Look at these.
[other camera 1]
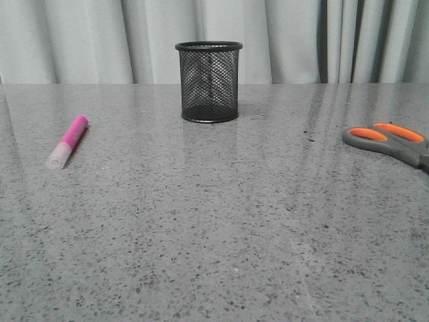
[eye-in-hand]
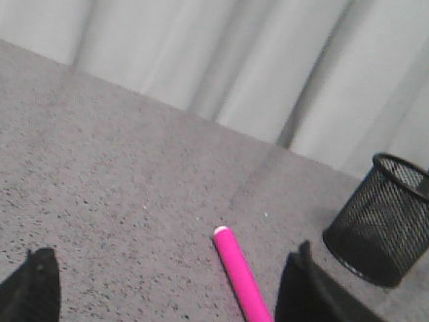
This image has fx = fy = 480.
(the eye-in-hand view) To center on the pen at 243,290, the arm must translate right.
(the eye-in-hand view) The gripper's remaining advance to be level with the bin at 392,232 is 0.261 metres.
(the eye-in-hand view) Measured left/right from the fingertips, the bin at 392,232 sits 0.191 metres right.
